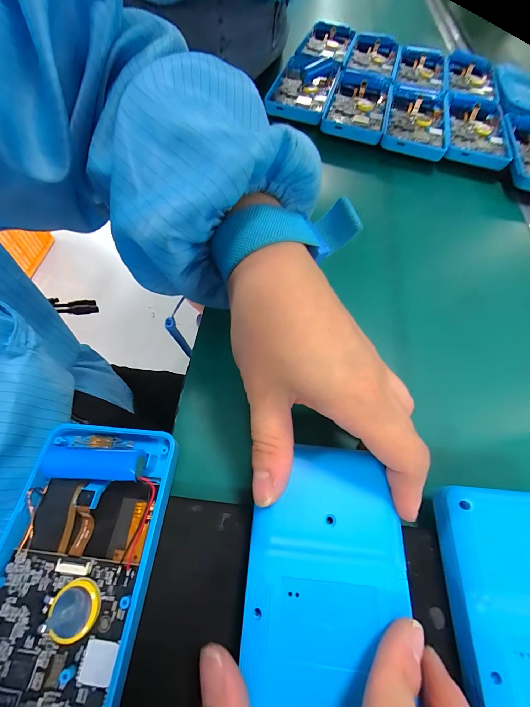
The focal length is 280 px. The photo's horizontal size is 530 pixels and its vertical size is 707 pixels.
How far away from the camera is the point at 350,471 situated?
14.0 cm

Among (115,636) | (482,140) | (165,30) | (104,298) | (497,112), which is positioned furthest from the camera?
(104,298)

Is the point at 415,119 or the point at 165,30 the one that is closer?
the point at 165,30

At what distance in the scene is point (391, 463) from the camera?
119 millimetres

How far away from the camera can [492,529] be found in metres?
0.136

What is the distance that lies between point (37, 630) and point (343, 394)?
0.524 feet

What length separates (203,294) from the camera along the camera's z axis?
0.152 metres

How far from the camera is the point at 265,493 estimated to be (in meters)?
0.127

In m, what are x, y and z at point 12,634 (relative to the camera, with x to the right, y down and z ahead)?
(-0.105, 0.117, 0.117)

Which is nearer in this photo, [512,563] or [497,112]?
[512,563]

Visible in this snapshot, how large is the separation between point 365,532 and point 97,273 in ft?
3.735

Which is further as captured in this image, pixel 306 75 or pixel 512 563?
pixel 306 75

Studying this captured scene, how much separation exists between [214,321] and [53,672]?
0.166m

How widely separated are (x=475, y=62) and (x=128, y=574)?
2.179 feet

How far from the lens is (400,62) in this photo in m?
0.391

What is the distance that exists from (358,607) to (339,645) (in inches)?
0.59

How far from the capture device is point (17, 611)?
0.121 metres

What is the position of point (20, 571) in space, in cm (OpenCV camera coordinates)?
(-11.1, 9.9, 12.8)

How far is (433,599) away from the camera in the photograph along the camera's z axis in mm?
138

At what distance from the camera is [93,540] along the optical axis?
0.440 feet

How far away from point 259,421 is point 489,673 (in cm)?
13.7

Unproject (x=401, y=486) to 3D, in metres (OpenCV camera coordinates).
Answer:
(0.060, 0.059, 0.124)

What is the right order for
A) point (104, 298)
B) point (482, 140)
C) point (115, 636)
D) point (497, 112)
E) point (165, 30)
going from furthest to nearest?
point (104, 298)
point (497, 112)
point (482, 140)
point (165, 30)
point (115, 636)
